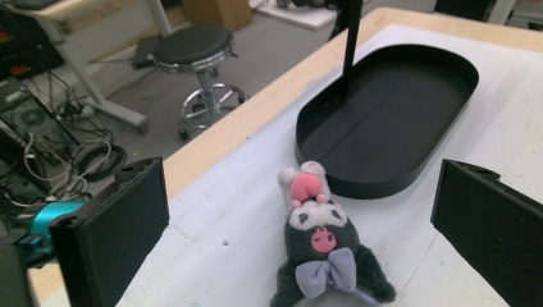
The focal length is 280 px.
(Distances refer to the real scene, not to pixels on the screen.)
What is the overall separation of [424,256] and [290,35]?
1994 mm

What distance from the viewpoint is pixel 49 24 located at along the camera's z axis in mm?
1224

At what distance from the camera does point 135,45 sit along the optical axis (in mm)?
2224

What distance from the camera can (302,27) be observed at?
2053 millimetres

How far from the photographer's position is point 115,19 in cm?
149.7

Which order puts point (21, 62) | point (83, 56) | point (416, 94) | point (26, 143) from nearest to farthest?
1. point (416, 94)
2. point (26, 143)
3. point (83, 56)
4. point (21, 62)

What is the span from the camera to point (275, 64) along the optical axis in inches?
68.66

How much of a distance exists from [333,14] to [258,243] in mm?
2173

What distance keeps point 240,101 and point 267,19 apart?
1.167 metres

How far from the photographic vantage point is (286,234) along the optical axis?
0.233 meters

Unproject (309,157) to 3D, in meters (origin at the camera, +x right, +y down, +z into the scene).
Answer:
(0.045, 0.005, 0.338)

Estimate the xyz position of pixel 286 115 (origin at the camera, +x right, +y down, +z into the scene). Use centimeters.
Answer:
(2.1, -5.4, 39.8)

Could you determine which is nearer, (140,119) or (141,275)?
(141,275)

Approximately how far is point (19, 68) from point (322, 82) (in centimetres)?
250.5

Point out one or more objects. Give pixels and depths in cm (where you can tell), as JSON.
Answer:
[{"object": "plush toy", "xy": [323, 255], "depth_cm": 21.1}, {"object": "tray", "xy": [397, 175]}]

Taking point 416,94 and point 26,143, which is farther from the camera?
point 26,143

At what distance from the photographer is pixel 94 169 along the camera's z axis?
1301 mm

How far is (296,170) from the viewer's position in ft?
1.079
